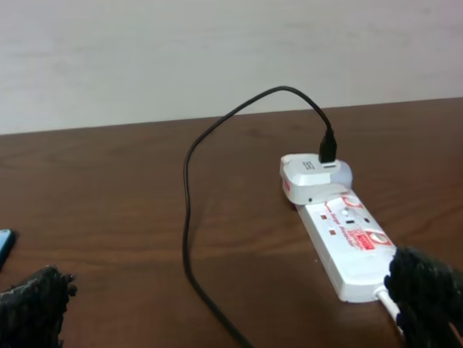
the strip seen at (346, 242) left/right from fingers ... right by 12 cm
the white adapter seen at (305, 177) horizontal side vs hand ... right
fingertips to the white adapter seen at (305, 177) along approach axis ... 24 cm
